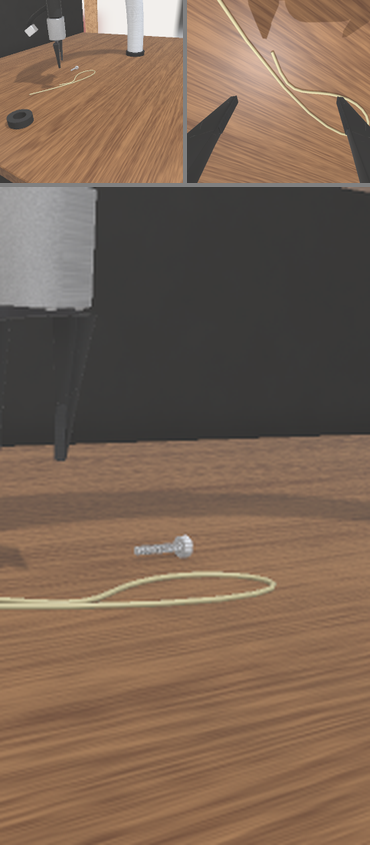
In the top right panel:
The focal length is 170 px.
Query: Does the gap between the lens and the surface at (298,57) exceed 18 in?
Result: no
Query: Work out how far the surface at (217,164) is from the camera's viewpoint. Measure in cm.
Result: around 29.8 cm
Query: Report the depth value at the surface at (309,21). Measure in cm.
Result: around 15.9 cm
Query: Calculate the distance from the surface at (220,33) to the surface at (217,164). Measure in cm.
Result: around 22.5 cm
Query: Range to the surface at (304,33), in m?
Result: around 0.166 m
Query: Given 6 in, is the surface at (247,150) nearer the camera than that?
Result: no
